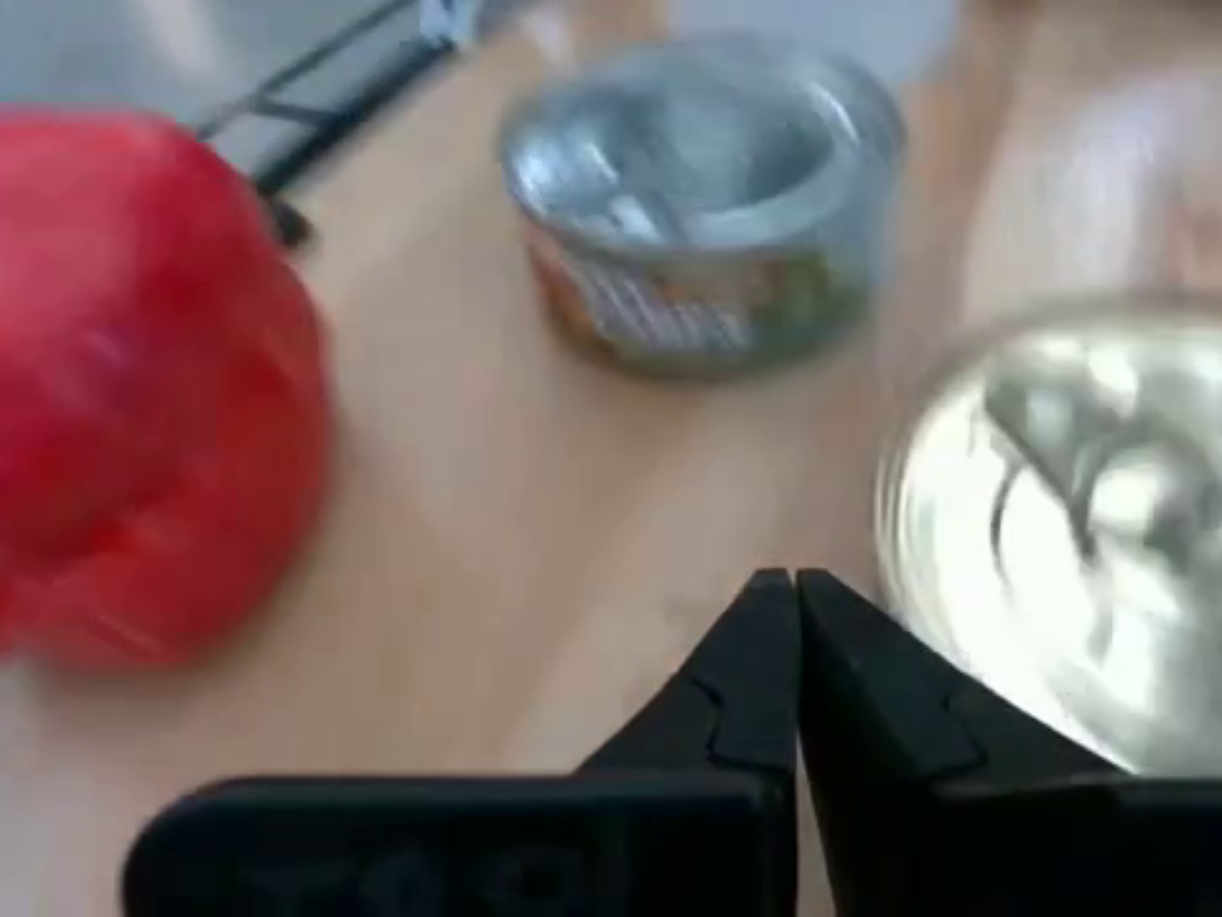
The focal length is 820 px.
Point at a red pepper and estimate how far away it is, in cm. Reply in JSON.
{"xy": [98, 383], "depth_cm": 10.5}
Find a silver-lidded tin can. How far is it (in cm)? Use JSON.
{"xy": [1190, 546], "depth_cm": 13.3}
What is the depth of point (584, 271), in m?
0.157
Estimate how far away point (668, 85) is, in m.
0.174
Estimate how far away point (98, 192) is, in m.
0.111
